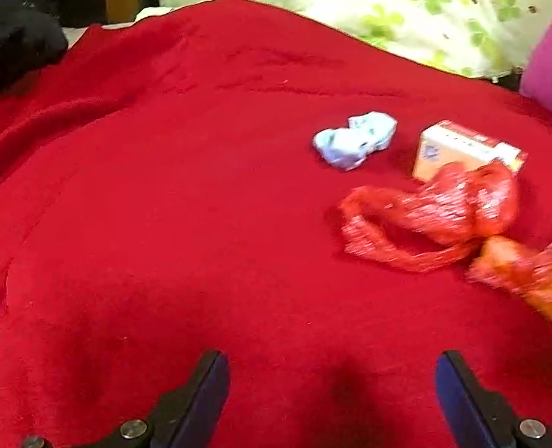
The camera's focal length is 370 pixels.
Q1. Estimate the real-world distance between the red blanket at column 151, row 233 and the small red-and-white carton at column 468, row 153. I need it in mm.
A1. 241 mm.

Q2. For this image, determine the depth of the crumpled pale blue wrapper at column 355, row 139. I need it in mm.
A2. 291 mm.

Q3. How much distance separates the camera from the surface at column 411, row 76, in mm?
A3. 531 mm.

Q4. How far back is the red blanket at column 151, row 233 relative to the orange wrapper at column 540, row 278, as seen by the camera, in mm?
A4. 73 mm.

